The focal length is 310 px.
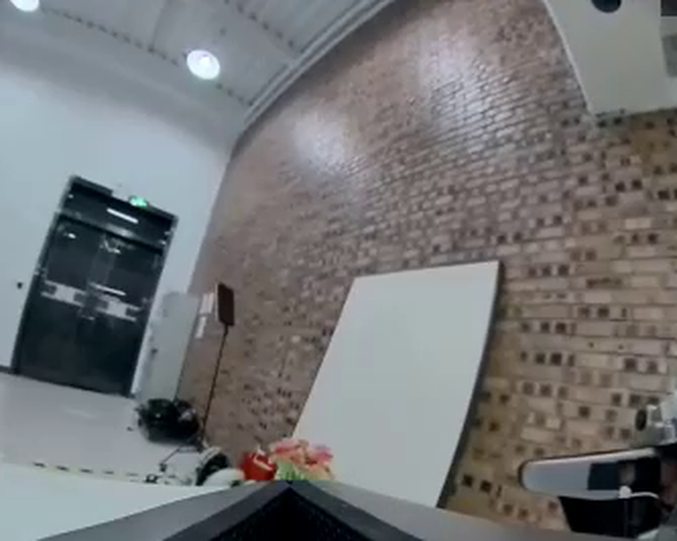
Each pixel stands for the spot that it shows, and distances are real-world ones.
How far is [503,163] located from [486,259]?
0.56 metres

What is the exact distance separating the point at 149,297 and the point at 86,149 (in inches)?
109.26

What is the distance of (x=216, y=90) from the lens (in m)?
5.66

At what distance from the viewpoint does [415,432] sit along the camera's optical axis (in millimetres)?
1128

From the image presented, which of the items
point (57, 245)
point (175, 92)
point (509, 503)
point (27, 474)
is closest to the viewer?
point (27, 474)

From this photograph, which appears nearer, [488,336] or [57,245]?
[488,336]

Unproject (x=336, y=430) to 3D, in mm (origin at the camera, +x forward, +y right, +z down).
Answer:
(1377, 8, 776)

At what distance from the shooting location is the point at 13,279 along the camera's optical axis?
10.089 ft

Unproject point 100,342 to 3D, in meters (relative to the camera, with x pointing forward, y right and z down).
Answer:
(3.914, -3.777, 1.036)

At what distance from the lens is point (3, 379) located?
250.4 cm

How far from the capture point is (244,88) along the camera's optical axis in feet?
18.54

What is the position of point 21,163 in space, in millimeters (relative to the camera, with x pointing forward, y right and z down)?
(3257, -4714, -1944)

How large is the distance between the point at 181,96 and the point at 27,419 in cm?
584.4

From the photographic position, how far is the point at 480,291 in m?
1.34

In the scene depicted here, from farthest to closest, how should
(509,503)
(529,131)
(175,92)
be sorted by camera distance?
(175,92), (529,131), (509,503)

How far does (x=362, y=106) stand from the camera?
113.08 inches

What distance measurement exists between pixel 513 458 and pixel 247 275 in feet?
9.78

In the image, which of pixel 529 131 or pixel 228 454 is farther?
pixel 228 454

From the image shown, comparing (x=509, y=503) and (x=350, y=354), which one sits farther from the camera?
(x=350, y=354)

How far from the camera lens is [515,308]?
1299 mm

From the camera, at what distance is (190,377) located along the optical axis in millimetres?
3596

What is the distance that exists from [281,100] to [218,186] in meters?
2.01

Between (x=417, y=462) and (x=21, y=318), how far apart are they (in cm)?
537.1
